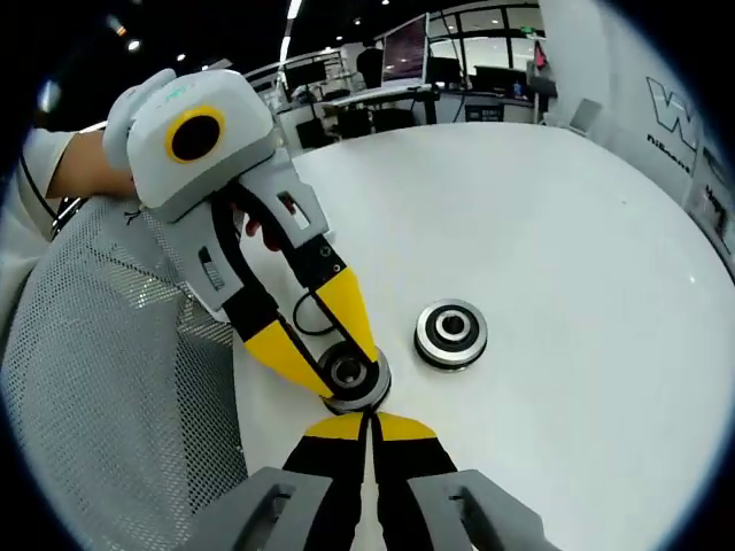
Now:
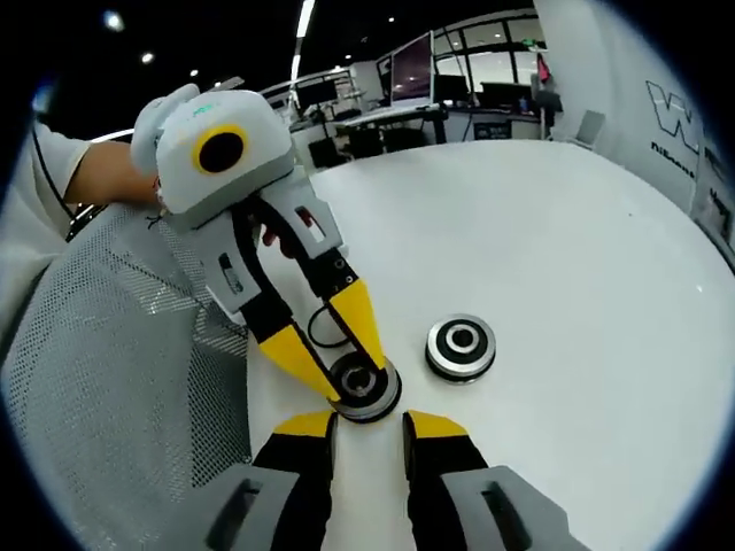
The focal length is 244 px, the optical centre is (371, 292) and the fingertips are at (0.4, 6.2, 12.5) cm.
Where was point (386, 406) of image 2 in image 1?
[378, 398]
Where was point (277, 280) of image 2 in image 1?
[260, 271]
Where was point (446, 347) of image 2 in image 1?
[436, 334]
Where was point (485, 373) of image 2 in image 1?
[476, 361]
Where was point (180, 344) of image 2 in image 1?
[167, 337]
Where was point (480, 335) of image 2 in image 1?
[471, 322]
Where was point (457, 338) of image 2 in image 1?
[447, 324]
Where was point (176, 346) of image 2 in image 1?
[163, 339]
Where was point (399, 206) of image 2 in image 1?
[387, 186]
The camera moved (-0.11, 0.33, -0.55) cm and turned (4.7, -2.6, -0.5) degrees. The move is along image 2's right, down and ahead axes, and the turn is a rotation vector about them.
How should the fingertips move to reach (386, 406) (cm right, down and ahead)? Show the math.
Same point in image 1: (378, 398)
Lens distortion: too large to triangulate
Estimated depth ~ 11.9 cm
Right of the camera ~ 0.8 cm
Down from the camera ~ 6.0 cm
Offset = (right, down, depth) - fingertips = (0.8, 6.0, 11.9) - (0.4, 6.2, 12.5) = (0.4, -0.2, -0.6) cm
Would closing now pinch that exact spot? yes
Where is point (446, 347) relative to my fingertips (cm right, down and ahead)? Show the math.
Same point in image 1: (436, 334)
Lens distortion: too large to triangulate
Estimated depth ~ 13.2 cm
Right of the camera ~ 4.3 cm
Down from the camera ~ 3.1 cm
Offset = (right, down, depth) - fingertips = (4.3, 3.1, 13.2) - (0.4, 6.2, 12.5) = (3.9, -3.1, 0.7) cm
Would closing now pinch that exact spot? no
